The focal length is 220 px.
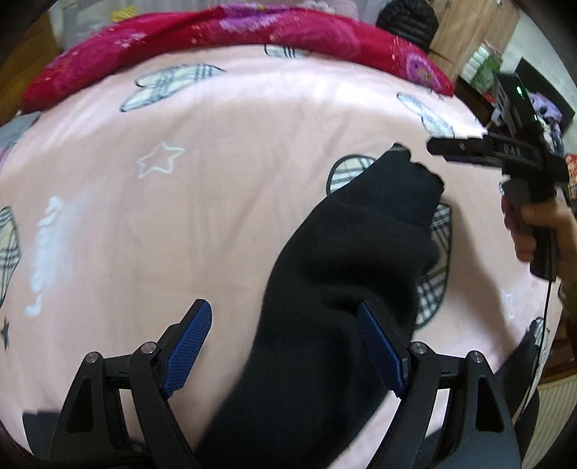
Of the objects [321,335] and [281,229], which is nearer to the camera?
[321,335]

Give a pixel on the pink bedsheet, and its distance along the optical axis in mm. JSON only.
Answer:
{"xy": [224, 201], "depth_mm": 237}

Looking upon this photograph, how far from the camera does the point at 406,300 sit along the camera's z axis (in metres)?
0.186

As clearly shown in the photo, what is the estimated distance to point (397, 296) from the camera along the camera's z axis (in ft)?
0.617

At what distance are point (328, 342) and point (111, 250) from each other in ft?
0.774

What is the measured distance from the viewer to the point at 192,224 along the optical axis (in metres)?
0.219

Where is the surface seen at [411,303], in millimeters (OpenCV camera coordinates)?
(124, 60, 186)

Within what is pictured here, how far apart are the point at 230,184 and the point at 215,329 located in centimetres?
16.0

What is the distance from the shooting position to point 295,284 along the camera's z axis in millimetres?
193

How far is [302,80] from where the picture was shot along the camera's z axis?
42.7 centimetres

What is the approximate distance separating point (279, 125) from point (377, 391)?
36.8 centimetres

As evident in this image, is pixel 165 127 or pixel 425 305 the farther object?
pixel 165 127

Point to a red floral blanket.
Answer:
(224, 32)

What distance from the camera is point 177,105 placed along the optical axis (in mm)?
318

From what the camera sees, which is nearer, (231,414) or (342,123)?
(231,414)

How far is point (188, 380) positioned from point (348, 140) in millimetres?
387

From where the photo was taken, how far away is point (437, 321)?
0.673ft

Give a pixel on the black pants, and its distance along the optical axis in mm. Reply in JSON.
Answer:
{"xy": [346, 274], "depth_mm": 196}

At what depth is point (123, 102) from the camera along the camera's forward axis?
317mm

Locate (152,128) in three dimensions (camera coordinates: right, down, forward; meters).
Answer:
(-0.215, -0.186, 0.283)
